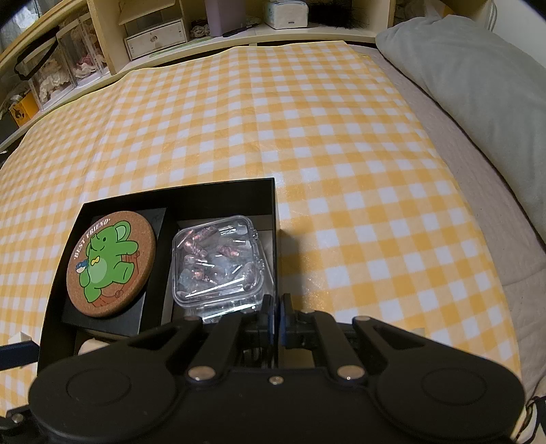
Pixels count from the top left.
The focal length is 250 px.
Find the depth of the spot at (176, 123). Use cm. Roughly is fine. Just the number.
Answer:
34
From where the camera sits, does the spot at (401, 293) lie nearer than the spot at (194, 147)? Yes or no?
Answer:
Yes.
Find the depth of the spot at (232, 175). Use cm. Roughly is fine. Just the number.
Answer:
28
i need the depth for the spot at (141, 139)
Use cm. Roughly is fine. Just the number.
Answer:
33
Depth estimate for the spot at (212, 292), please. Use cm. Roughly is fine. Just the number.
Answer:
18
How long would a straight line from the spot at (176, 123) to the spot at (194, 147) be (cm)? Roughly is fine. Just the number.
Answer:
8
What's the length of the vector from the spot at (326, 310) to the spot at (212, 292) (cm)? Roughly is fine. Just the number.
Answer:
9
